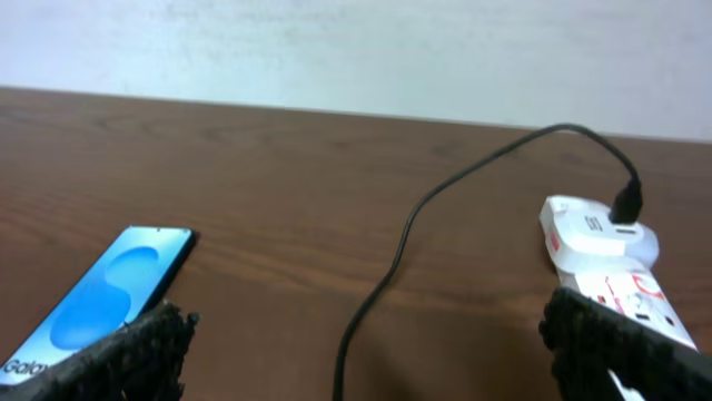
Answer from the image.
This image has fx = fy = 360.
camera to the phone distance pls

29.8 cm

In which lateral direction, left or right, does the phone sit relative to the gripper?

Left

